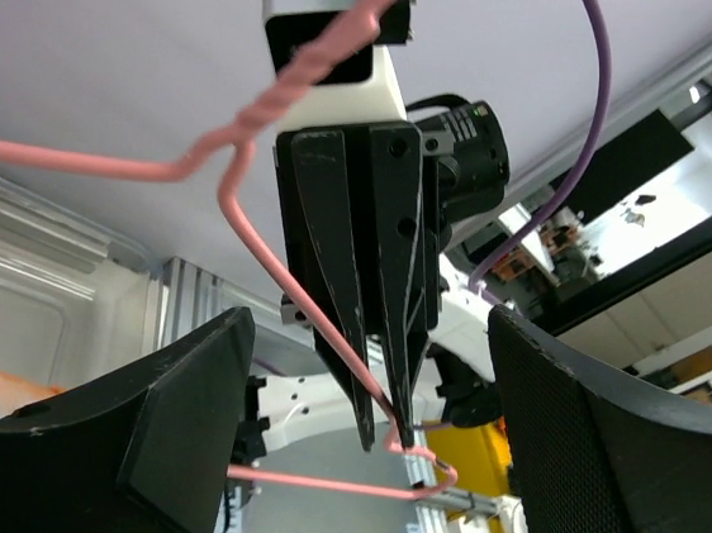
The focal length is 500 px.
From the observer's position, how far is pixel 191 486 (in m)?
0.102

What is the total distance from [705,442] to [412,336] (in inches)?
7.17

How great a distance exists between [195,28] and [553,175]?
1.763 ft

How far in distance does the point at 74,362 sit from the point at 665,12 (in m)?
0.827

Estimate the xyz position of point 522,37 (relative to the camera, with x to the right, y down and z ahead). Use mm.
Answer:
(204, -281, 594)

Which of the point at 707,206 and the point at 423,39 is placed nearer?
the point at 423,39

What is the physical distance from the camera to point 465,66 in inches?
23.97

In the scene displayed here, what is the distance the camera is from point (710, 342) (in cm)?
385.2

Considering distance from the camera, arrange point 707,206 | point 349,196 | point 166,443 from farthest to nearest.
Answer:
point 707,206, point 349,196, point 166,443

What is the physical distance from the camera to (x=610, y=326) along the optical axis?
4101 mm

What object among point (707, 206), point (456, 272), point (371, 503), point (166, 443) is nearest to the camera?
point (166, 443)

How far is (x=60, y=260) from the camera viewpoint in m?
0.604

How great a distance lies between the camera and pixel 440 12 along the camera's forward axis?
21.68 inches

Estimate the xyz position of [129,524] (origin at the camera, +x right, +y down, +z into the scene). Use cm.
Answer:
(-3.5, 4.1, 7.8)

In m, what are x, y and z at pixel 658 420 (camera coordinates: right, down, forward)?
(0.040, 0.020, 0.064)

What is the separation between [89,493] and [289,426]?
46.2cm

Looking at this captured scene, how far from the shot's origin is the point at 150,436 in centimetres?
8.4

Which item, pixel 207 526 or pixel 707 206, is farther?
pixel 707 206

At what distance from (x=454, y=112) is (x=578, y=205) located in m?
0.640

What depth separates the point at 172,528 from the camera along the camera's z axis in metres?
0.094

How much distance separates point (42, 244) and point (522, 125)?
0.645 m

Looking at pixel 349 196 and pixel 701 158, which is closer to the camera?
pixel 349 196

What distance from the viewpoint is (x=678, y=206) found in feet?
12.885
